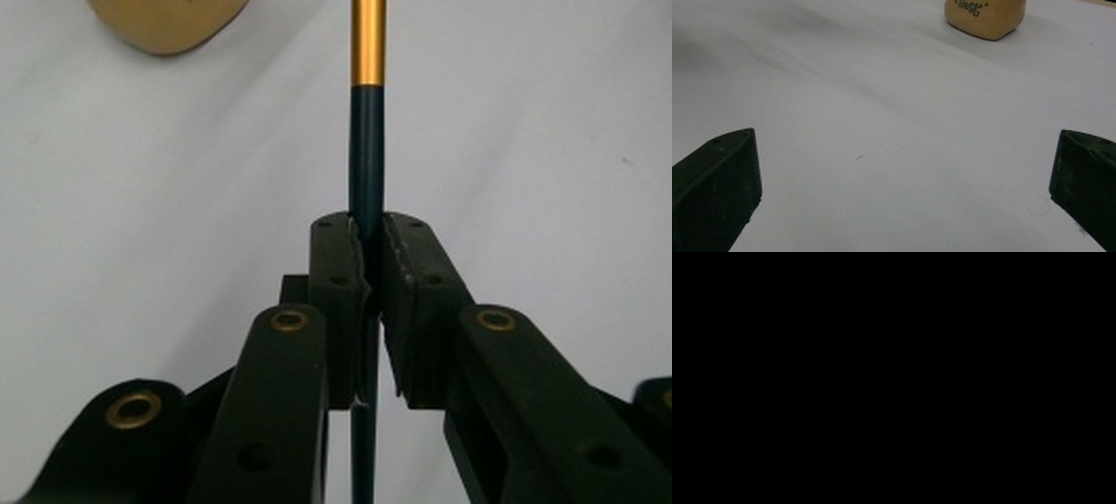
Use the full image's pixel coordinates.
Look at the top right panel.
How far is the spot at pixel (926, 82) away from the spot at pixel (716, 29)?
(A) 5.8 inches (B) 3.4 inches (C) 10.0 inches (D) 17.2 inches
C
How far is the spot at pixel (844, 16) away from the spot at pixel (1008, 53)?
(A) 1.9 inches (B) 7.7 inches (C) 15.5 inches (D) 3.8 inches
B
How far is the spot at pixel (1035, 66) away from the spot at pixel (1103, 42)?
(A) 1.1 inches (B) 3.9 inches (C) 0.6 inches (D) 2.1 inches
B
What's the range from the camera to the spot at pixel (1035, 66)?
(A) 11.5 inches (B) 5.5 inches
A
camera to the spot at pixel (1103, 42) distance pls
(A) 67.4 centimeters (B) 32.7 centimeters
B
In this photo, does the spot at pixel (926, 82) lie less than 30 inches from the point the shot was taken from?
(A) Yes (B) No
A
